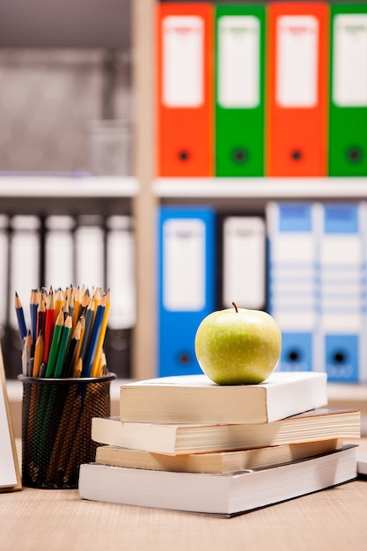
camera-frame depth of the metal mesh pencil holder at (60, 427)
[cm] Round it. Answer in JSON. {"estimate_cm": 102}
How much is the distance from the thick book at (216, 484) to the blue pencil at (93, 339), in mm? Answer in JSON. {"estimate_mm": 190}
